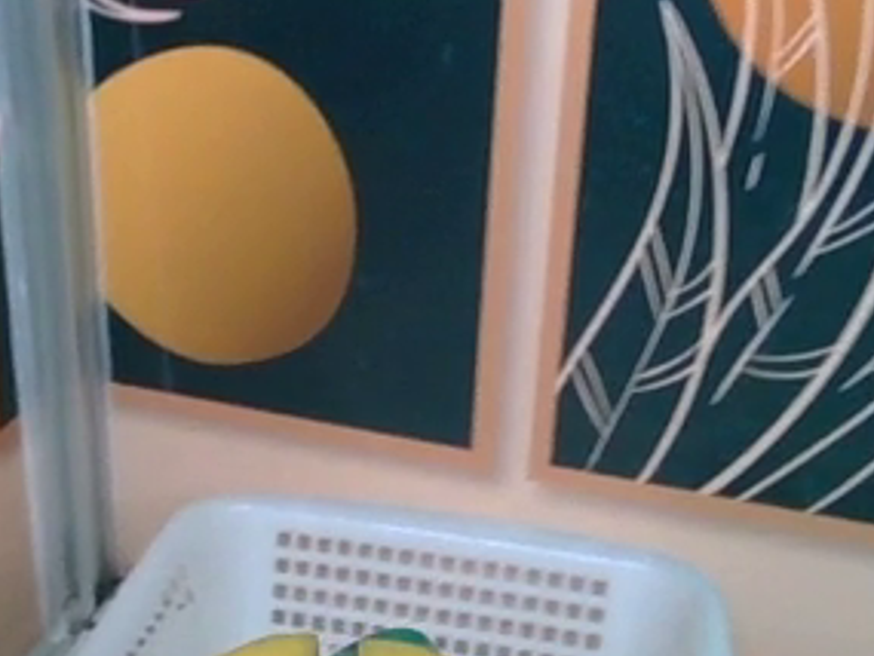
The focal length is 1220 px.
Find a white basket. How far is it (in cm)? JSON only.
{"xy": [605, 629], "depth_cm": 57.7}
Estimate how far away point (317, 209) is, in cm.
62.7
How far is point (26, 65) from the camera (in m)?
0.62
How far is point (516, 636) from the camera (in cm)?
59.2
